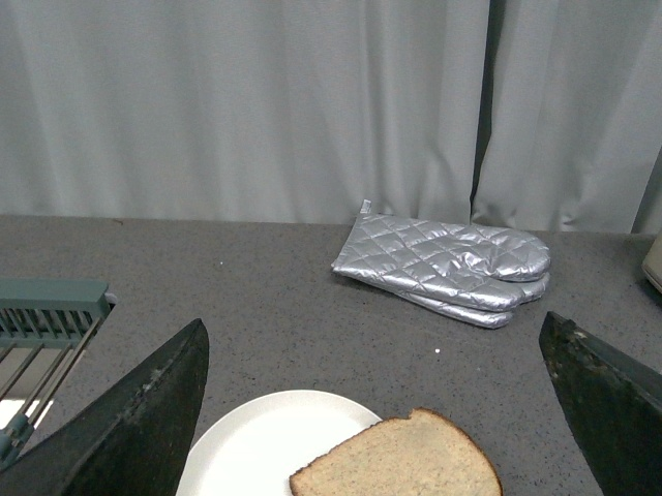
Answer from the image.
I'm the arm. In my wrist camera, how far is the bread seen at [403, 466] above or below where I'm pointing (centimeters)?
down 22.5
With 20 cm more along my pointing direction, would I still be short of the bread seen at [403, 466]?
no
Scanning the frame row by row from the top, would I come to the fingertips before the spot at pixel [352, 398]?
yes
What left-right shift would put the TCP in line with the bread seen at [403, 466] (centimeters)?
right 4.5
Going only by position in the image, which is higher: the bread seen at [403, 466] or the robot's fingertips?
the robot's fingertips
